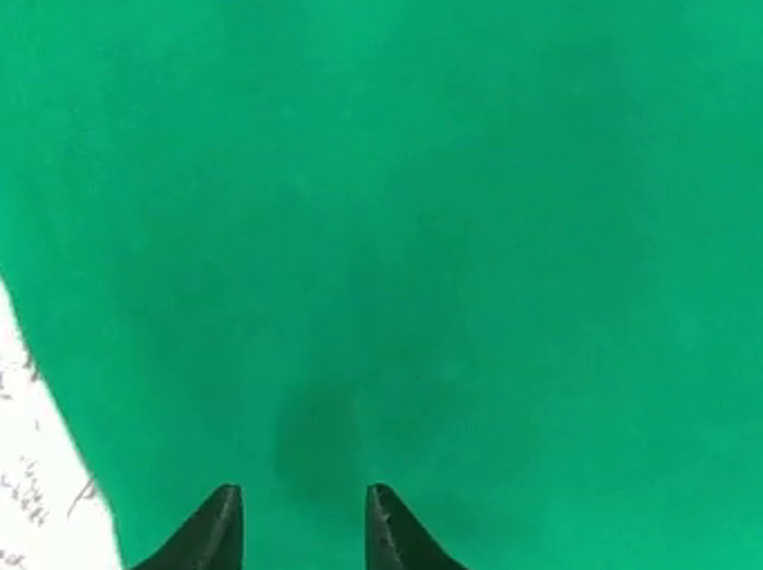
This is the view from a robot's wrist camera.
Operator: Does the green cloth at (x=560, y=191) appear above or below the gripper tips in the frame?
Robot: In the frame, the green cloth at (x=560, y=191) is above the gripper tips.
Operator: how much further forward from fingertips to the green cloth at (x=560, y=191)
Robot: Around 1.0 inches forward.
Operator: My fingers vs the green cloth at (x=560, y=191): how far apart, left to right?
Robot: Close to 1.5 inches to the right.
